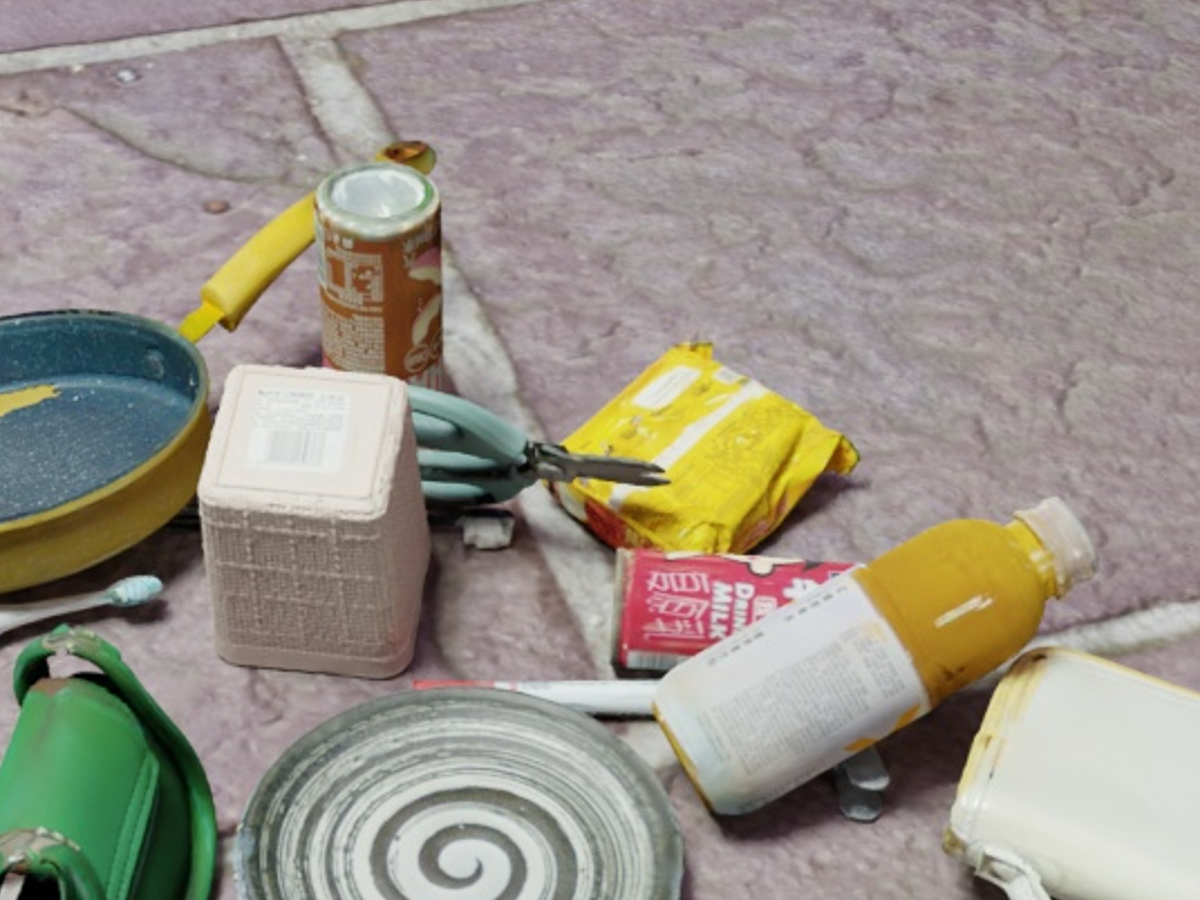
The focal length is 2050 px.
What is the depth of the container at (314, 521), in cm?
88.8
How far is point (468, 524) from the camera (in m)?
0.96
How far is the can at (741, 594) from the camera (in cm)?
90.8
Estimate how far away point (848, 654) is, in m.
0.81
